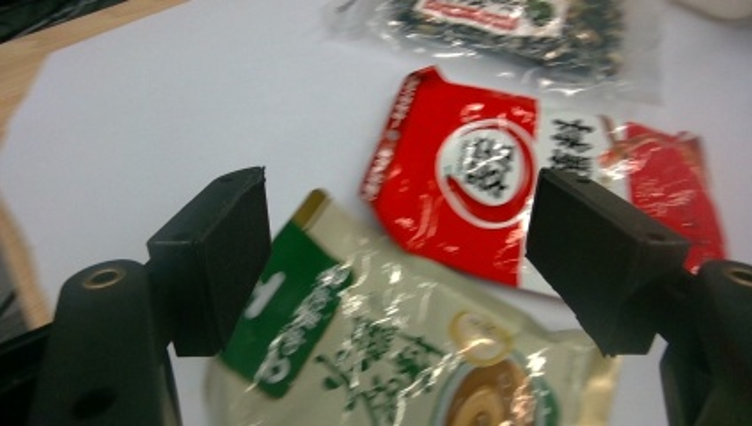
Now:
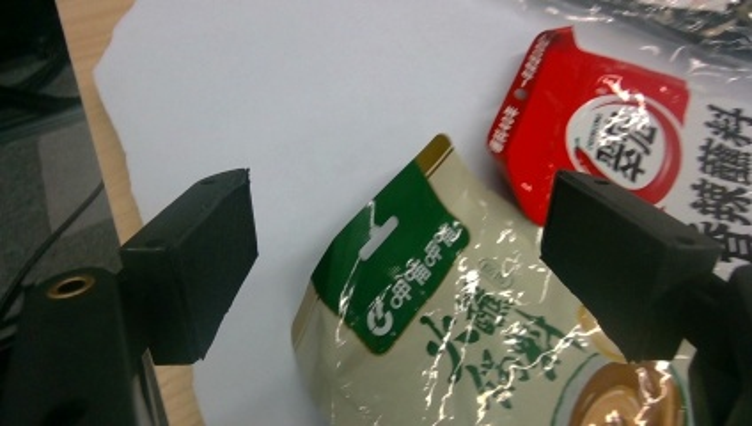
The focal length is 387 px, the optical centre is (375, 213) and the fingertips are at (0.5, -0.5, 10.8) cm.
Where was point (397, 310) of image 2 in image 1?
[291, 356]
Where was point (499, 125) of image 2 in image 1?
[373, 168]
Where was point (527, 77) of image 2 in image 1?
[398, 117]
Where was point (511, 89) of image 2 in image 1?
[384, 132]
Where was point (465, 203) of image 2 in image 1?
[348, 246]
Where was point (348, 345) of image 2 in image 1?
[249, 397]
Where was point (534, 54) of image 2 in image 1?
[405, 94]
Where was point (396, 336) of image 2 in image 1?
[292, 379]
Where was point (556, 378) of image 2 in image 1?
[431, 390]
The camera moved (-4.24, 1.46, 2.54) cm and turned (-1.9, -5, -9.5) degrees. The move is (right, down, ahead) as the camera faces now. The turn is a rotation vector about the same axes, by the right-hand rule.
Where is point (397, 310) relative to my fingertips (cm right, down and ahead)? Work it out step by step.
Same point in image 1: (291, 356)
Lens distortion: small
With the camera's turn undone = (291, 356) rotated by (1.9, 5, 9.5) degrees = (306, 327)
Disparity in x = 306 - 397 = -91 px
Pixels from centre = 306 - 375 = -69 px
Depth = (focal length * move right - pixels from centre * move ahead) / disparity = (387 * (-4.24) - (-69) * 2.54) / (-91) = (-1640.88 - (-175.26)) / (-91) = -1465.62 / (-91) = 16.1 cm
Right of the camera = (x - centre x) * depth / focal length = (397 - 375) * 16.1 / 387 = 0.9 cm
Down from the camera = (y - centre y) * depth / focal length = (310 - 213) * 16.1 / 387 = 4.0 cm
From the fingertips = (right, down, depth) - fingertips = (0.9, 4.0, 16.1) - (0.5, -0.5, 10.8) = (0.4, 4.5, 5.3) cm
Would the fingertips close on that exact spot? no
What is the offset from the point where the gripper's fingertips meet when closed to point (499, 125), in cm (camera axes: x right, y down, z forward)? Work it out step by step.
Same point in image 1: (373, 168)
Lens distortion: small
With the camera's turn undone = (373, 168) rotated by (1.9, 5, 9.5) degrees = (415, 158)
Disparity in x = 415 - 499 = -84 px
Pixels from centre = 415 - 375 = 40 px
Depth = (focal length * move right - pixels from centre * move ahead) / disparity = (387 * (-4.24) - 40 * 2.54) / (-84) = (-1640.88 - 101.6) / (-84) = -1742.48 / (-84) = 20.7 cm
Right of the camera = (x - centre x) * depth / focal length = (499 - 375) * 20.7 / 387 = 6.6 cm
Down from the camera = (y - centre y) * depth / focal length = (125 - 213) * 20.7 / 387 = -4.7 cm
From the fingertips = (right, down, depth) - fingertips = (6.6, -4.7, 20.7) - (0.5, -0.5, 10.8) = (6.1, -4.2, 9.9) cm
Would the fingertips close on that exact spot? no
